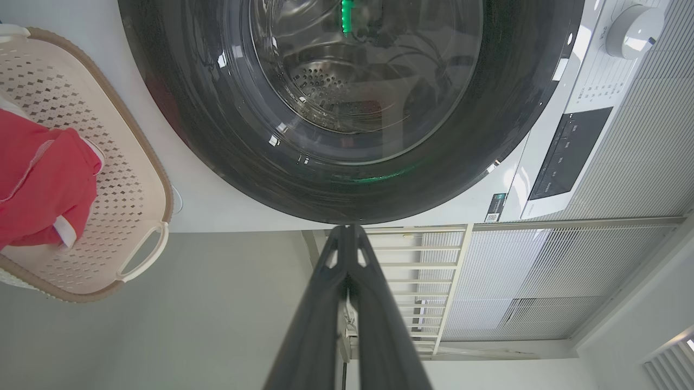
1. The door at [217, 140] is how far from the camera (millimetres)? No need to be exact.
372 mm
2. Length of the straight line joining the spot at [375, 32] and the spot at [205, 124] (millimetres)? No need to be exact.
259 mm
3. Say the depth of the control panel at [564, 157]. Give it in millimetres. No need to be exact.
365 mm
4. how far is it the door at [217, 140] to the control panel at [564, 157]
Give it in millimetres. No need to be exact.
490 mm
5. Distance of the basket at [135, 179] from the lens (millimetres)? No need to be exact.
429 mm
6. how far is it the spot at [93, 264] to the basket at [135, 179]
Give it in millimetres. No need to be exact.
143 mm
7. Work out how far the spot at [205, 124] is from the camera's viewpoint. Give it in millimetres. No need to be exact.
361 mm
